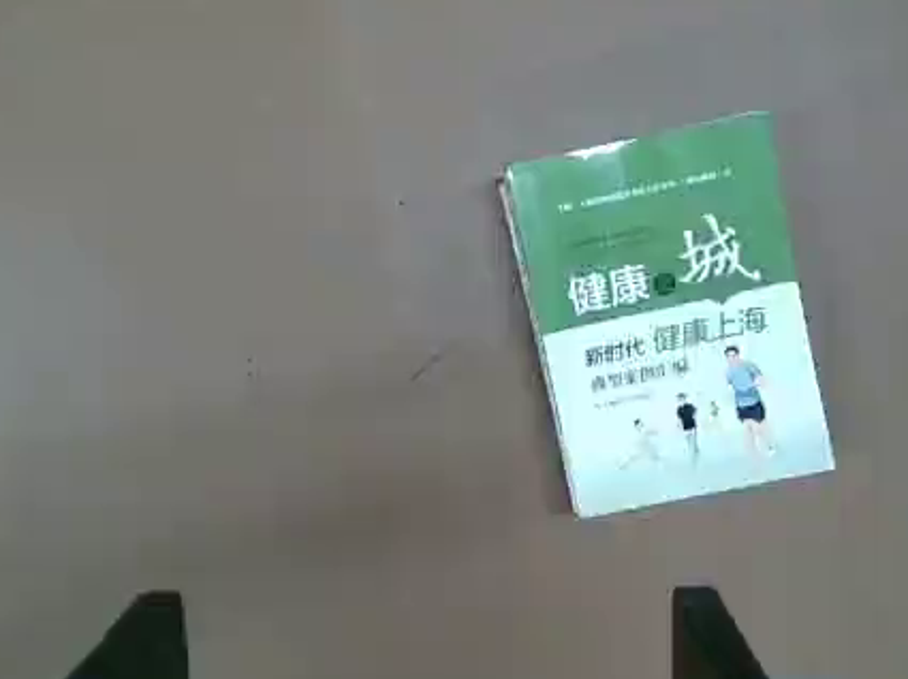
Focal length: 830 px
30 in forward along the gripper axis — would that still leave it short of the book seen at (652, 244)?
No.
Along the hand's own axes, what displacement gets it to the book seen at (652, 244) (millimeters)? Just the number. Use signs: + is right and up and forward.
119, 48, 393
